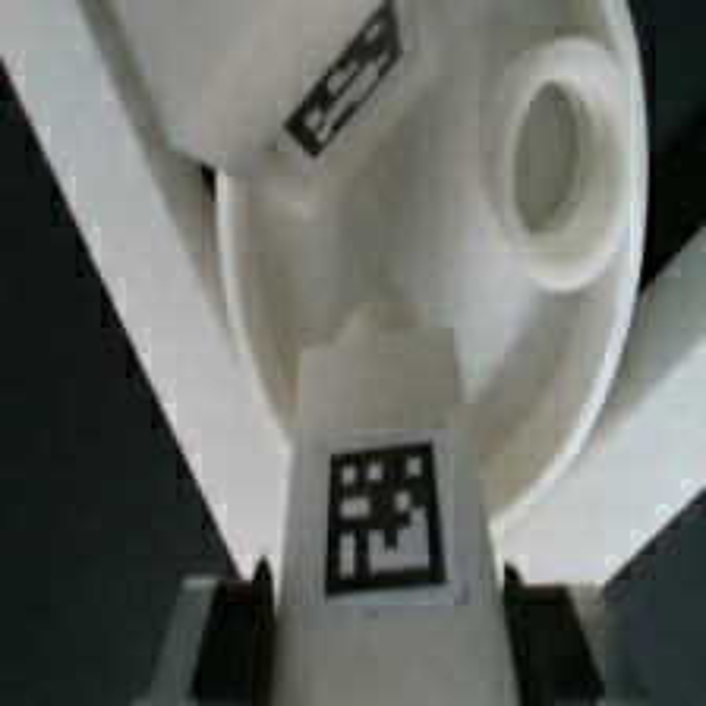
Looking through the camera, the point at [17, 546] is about 16.9 cm away.
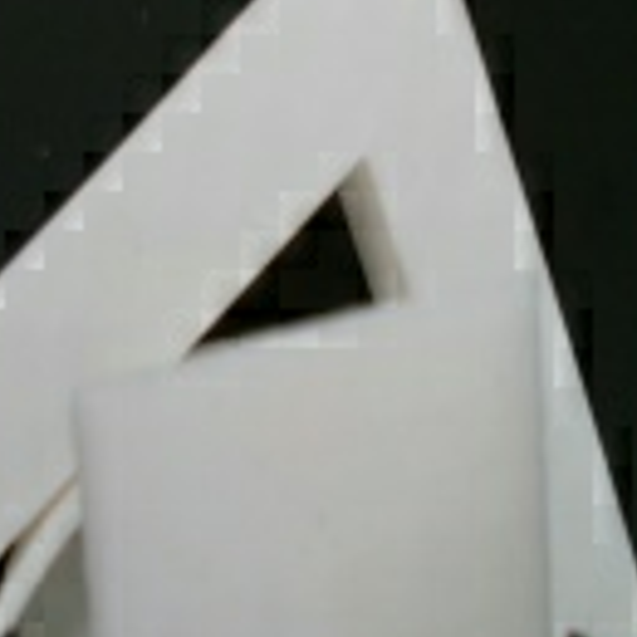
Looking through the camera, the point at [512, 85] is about 15.8 cm away.
